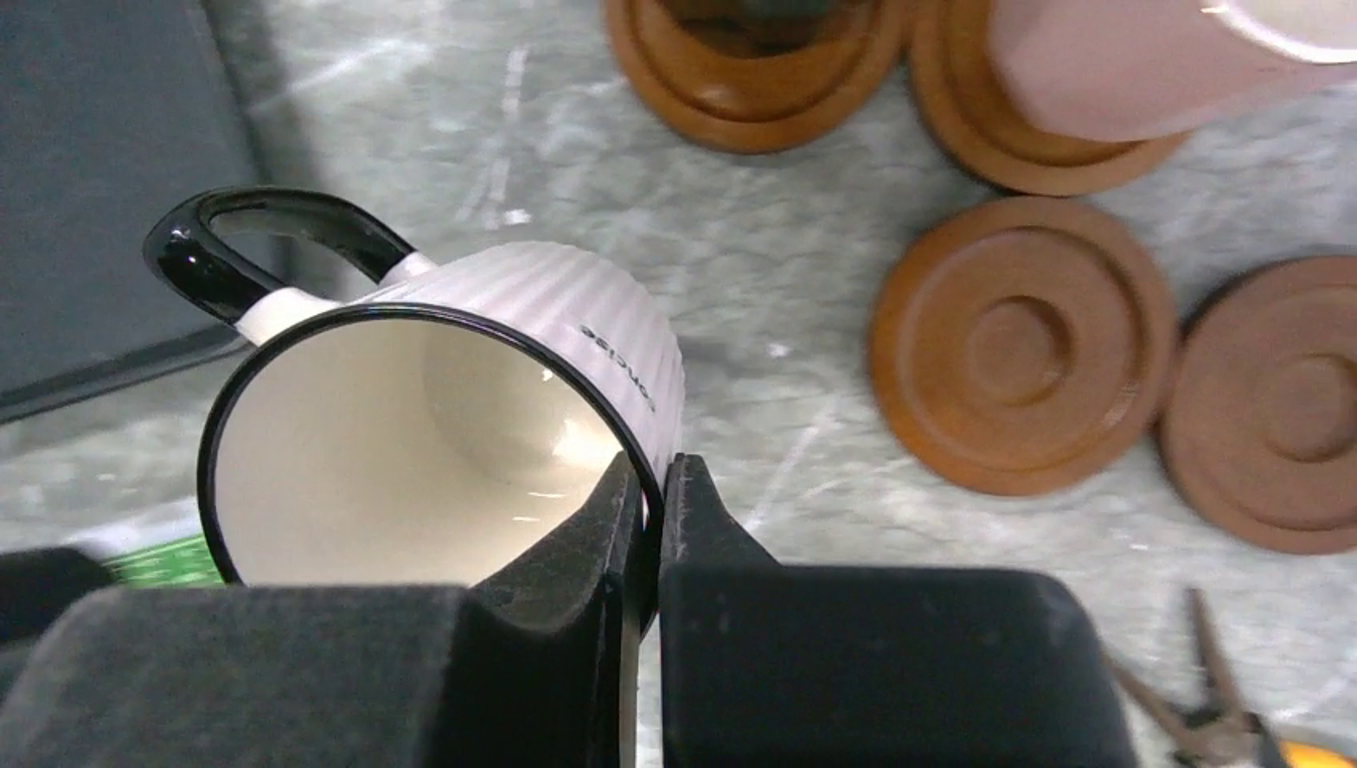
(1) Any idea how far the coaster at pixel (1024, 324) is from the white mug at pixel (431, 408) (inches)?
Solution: 8.1 in
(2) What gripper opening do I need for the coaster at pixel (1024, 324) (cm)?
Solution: 10.7 cm
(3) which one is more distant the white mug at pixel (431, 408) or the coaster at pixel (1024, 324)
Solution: the coaster
